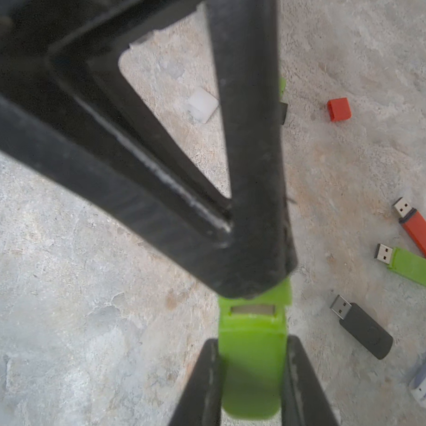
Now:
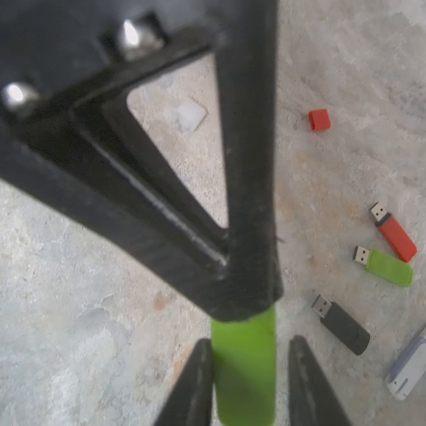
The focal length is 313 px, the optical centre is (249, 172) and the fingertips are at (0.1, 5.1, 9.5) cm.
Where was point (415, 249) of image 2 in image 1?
out of view
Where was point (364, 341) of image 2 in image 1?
[386, 345]
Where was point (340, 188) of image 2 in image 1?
[361, 182]
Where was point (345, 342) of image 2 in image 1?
[366, 345]
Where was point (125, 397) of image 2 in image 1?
[137, 397]
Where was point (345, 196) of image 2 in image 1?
[366, 191]
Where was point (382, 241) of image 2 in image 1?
[406, 239]
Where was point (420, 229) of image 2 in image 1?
out of view
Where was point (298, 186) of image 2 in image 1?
[316, 180]
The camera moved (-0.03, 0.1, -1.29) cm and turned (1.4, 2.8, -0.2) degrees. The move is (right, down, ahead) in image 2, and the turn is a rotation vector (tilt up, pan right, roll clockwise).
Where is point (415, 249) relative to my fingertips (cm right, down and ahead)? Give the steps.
In image 1: out of view, so can't triangulate
Depth ~ 28.1 cm
Right of the camera ~ 14.9 cm
Down from the camera ~ 6.5 cm
From the fingertips = (right, down, depth) - fingertips = (14.9, 6.5, 28.1) - (0.1, 5.1, 9.5) = (14.8, 1.4, 18.6) cm
Would closing now pinch that exact spot? no
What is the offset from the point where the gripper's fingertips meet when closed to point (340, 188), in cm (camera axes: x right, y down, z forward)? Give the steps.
In image 1: (361, 182)
Lens distortion: small
Corrected for the turn = (361, 182) rotated by (-1.4, -2.8, 0.2) degrees = (344, 190)
Parallax in x = 344 - 340 = 4 px, too small to triangulate
Depth ~ 28.6 cm
Right of the camera = (x - centre x) * depth / focal length = (340 - 249) * 28.6 / 313 = 8.3 cm
Down from the camera = (y - centre y) * depth / focal length = (188 - 172) * 28.6 / 313 = 1.5 cm
From the fingertips = (right, down, depth) - fingertips = (8.3, 1.5, 28.6) - (0.1, 5.1, 9.5) = (8.2, -3.6, 19.1) cm
Would closing now pinch that exact spot? no
